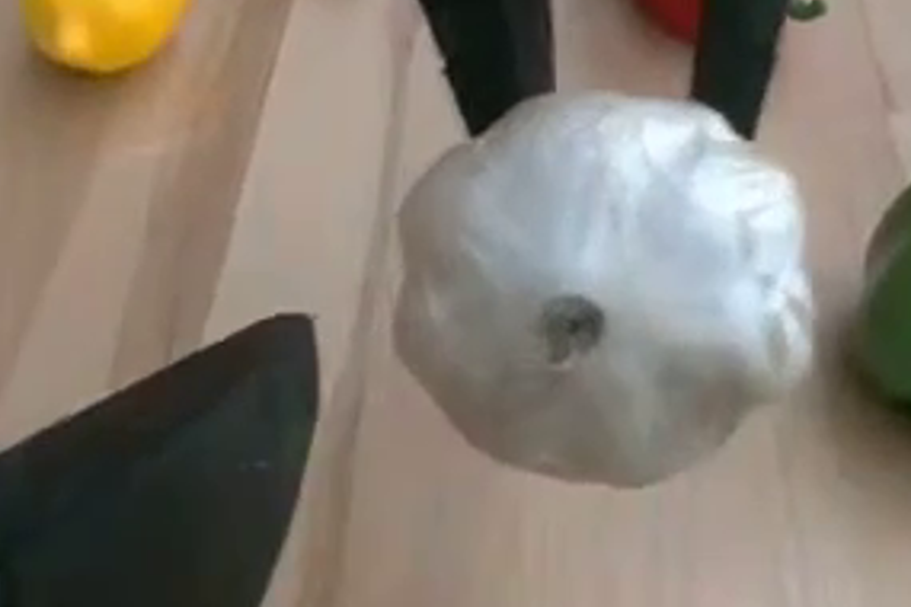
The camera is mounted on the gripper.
The breadth of the white garlic bulb at pixel (605, 311) is about 1.8 inches.
The camera sees the white garlic bulb at pixel (605, 311) at a depth of 4.2 inches.
